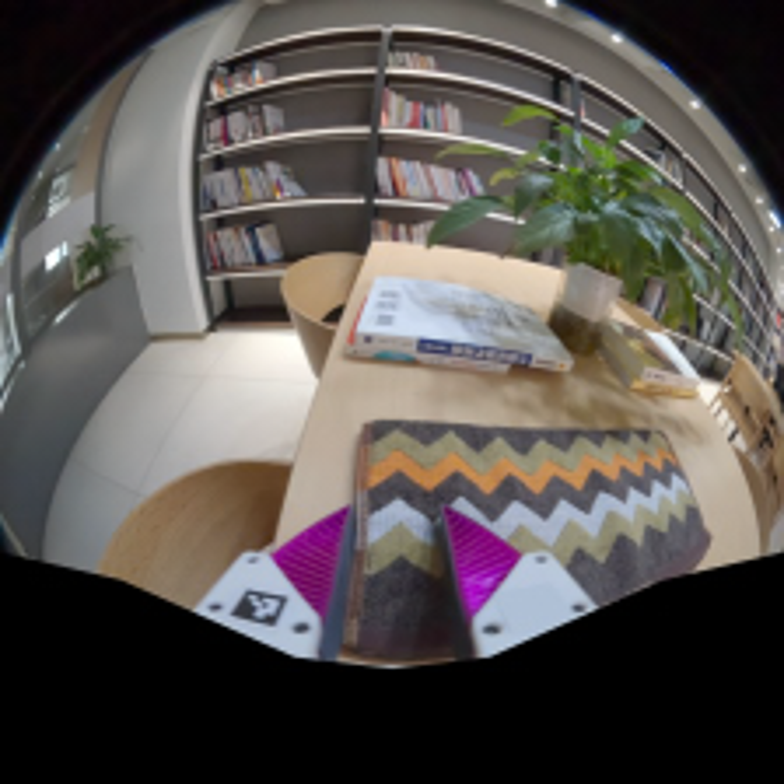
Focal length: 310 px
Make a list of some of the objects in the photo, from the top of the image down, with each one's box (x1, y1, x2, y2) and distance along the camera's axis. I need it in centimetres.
white paperback book: [256, 224, 284, 262], 159.3 cm
wooden chair: [280, 252, 364, 378], 73.9 cm
white paperback book: [354, 276, 574, 371], 35.5 cm
wooden chair: [616, 298, 665, 332], 70.2 cm
yellow book: [598, 343, 696, 399], 33.8 cm
zigzag patterned cloth pouch: [346, 420, 710, 662], 18.4 cm
wooden chair: [98, 462, 290, 609], 23.0 cm

